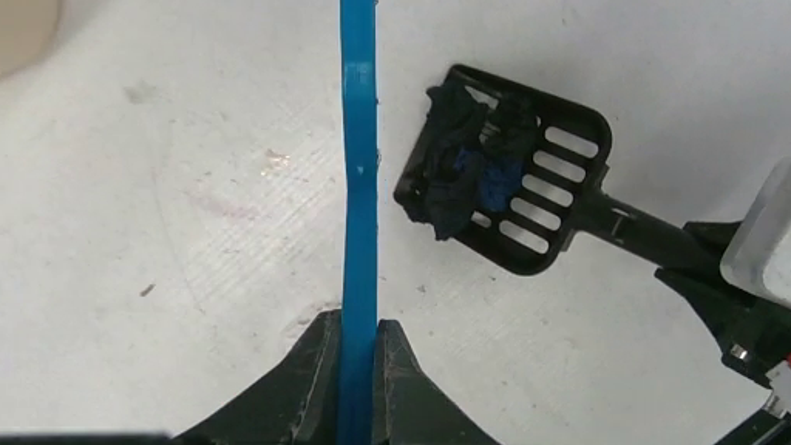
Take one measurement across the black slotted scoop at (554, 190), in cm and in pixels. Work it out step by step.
True span ≈ 16.7 cm
Opposite edges: (417, 142), (698, 242)
Span in pixels = √((698 - 417)² + (242 - 142)²) = 298 px
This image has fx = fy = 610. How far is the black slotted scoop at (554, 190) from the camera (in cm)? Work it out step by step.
Depth = focal length × true span / span in pixels = 610 × 16.7 / 298 = 34.2 cm
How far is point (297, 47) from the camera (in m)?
0.381
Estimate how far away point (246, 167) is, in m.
0.395
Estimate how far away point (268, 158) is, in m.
0.394
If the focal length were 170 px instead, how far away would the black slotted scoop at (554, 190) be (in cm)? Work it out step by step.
Depth = focal length × true span / span in pixels = 170 × 16.7 / 298 = 9.5 cm
